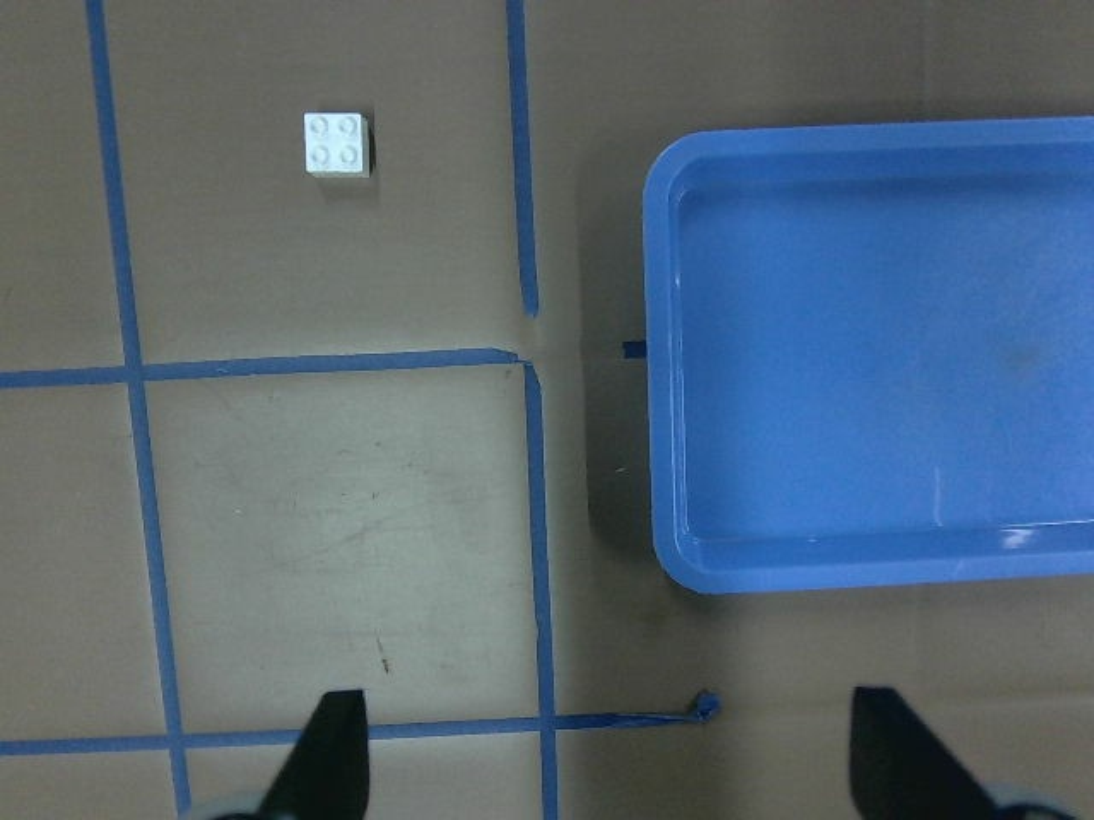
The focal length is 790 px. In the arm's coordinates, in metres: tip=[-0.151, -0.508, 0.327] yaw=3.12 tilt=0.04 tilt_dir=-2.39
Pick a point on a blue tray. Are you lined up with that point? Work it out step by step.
Blue tray: at (872, 291)
Where the gripper would land: (562, 459)
Offset right in the picture ~ 0.189 m
Offset up in the picture ~ 0.100 m
Picture right, in the arm's axes = (cos(yaw), sin(yaw)) = (cos(3.12), sin(3.12)) = (-1.000, 0.022)
Picture up, in the arm's axes = (-sin(yaw), cos(yaw)) = (-0.022, -1.000)
Move = offset right * picture right + offset up * picture up = 0.189 * (-1.000, 0.022) + 0.100 * (-0.022, -1.000) = (-0.191, -0.096) m
Goal = tip + move = (-0.151, -0.508) + (-0.191, -0.096) = (-0.342, -0.604) m
Length of the move = sqrt((-0.191)**2 + (-0.096)**2) = 0.214 m
Lined up (within 0.02 m)? 0.214 >= 0.02, so no
